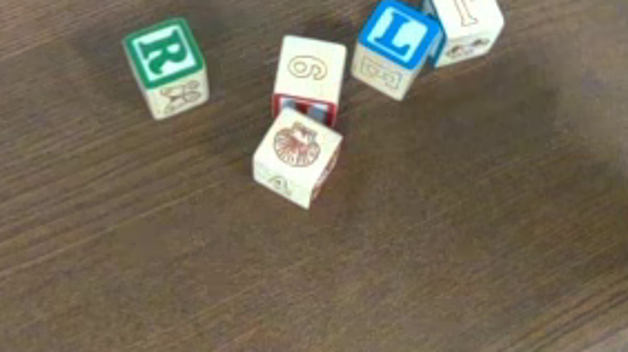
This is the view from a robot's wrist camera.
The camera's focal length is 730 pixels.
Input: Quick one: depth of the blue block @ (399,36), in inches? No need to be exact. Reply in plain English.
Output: From the viewpoint of this photo, the blue block @ (399,36) is 13 in away.
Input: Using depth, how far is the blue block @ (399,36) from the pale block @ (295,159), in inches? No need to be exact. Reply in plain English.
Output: Between the blue block @ (399,36) and the pale block @ (295,159), the distance is 3 in.
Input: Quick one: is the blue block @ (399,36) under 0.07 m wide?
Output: Yes
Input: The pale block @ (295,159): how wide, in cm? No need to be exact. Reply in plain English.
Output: To grasp the pale block @ (295,159), the gripper must open about 3 cm.
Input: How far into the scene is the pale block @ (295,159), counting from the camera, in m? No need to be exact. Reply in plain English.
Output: The z-distance from the camera to the pale block @ (295,159) is 0.32 m.
